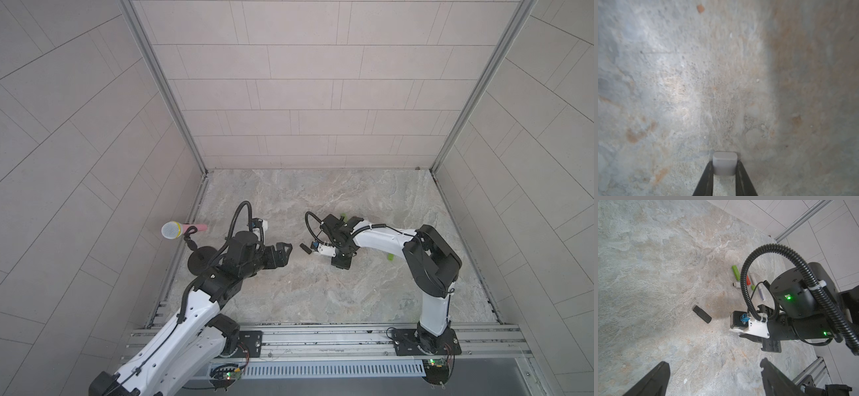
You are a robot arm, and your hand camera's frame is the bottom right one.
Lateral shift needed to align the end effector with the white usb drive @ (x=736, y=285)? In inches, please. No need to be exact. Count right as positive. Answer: 3
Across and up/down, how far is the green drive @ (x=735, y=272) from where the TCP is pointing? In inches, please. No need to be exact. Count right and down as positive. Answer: (3, 0)
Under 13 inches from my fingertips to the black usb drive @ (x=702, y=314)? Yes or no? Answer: yes
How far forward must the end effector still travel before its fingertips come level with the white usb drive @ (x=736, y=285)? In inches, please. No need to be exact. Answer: 12
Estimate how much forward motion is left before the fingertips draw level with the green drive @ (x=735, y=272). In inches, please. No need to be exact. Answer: 13
